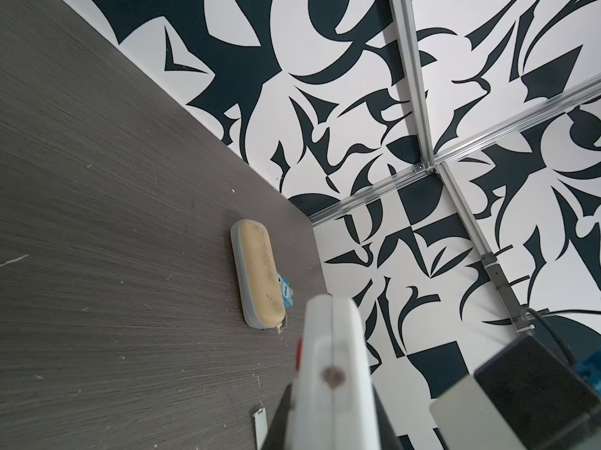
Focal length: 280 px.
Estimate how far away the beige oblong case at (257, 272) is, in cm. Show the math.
Actual size ≈ 17.5 cm
Opposite edges: (249, 219), (267, 328)
Apparent size = √((267 − 249)² + (328 − 219)²) = 110 px
Depth = focal length × actual size ÷ apparent size = 280 × 17.5 ÷ 110 = 44.5 cm
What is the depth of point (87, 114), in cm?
32.4
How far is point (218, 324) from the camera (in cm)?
39.2
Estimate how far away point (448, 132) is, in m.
0.804
